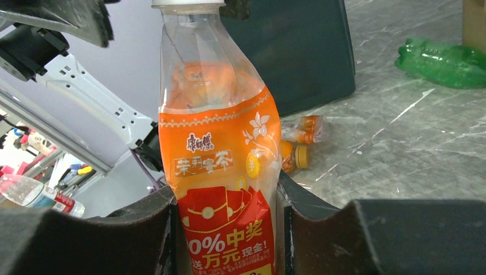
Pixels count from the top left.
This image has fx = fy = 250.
[request] How far is the green bottle from my fingertips? I need it in millimeters. Digits only.
[reply] 431
